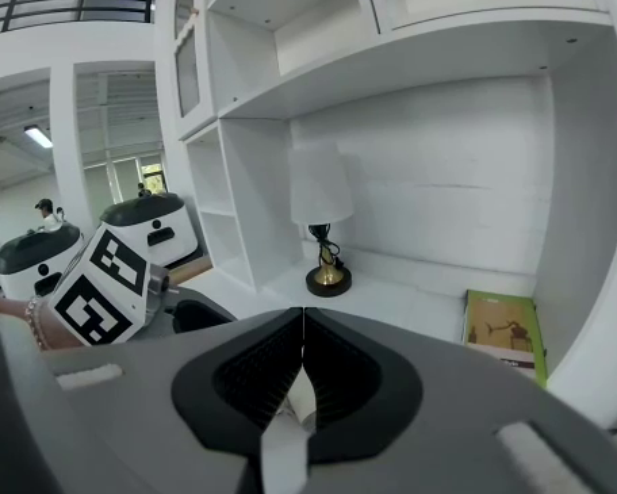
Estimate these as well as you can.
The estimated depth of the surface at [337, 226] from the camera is 64.5 cm.
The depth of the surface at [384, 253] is 57.4 cm.
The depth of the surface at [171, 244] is 111.7 cm.
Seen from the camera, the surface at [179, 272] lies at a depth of 97.0 cm.
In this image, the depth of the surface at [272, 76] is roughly 49.2 cm.
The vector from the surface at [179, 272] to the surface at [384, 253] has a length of 97.3 cm.
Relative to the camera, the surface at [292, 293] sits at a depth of 58.9 cm.
